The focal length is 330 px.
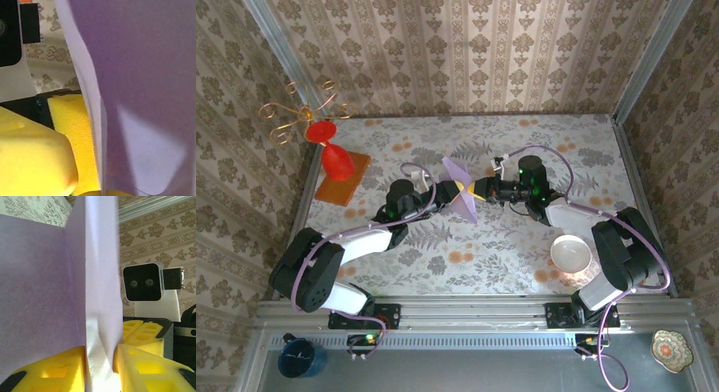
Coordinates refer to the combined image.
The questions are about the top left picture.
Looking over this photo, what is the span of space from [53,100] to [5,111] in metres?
0.027

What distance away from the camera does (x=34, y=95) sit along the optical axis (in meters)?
0.186

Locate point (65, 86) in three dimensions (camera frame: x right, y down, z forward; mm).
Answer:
(-70, -27, 726)

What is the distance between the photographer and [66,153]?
10.1 cm

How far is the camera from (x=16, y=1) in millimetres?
178

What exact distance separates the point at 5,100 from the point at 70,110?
52 millimetres

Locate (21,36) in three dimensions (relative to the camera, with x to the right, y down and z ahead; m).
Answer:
(-0.042, -0.034, 0.183)

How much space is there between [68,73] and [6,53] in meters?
0.539

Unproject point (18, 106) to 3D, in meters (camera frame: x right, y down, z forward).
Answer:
(-0.040, 0.004, 0.165)

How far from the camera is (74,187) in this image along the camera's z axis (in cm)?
10.2

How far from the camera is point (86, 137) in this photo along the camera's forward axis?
13.8 centimetres

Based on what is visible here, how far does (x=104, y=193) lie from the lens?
87mm

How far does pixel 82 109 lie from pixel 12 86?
0.197 feet

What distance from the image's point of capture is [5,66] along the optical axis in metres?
0.181

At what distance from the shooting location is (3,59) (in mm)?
180

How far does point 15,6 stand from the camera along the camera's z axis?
7.02 inches
